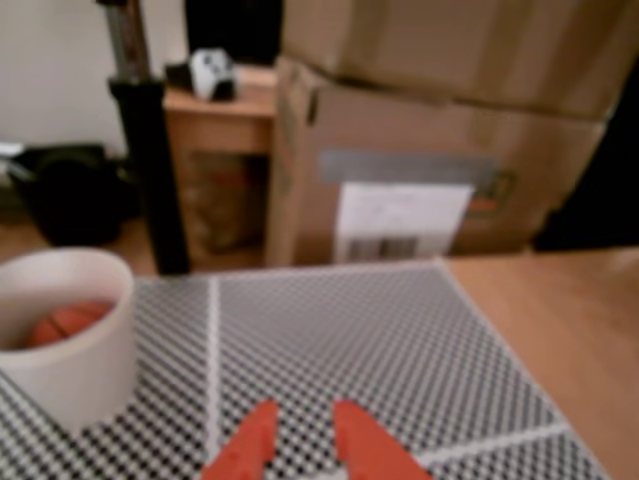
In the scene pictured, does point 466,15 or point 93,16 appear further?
point 93,16

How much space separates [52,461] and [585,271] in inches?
23.21

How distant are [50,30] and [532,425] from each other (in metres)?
1.521

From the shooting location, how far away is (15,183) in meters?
1.010

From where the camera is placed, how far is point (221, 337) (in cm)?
30.0

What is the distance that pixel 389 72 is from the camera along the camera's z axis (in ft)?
1.241

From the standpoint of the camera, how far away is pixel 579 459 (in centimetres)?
25.8

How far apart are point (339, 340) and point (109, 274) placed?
0.628 feet

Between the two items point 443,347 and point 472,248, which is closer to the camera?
point 443,347

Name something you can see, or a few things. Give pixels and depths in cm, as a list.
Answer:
- wooden table (559, 320): 38.0 cm

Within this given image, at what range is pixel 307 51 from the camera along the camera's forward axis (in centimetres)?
41.3

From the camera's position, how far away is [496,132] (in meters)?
0.459

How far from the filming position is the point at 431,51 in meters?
0.375

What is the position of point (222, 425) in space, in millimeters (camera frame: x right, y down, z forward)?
(-67, 126, 244)

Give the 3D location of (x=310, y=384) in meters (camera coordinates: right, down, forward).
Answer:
(-0.006, 0.111, 0.277)

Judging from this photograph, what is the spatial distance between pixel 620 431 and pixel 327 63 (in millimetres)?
431

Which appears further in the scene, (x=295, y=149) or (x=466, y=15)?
(x=295, y=149)

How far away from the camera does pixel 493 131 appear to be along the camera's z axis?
1.501ft
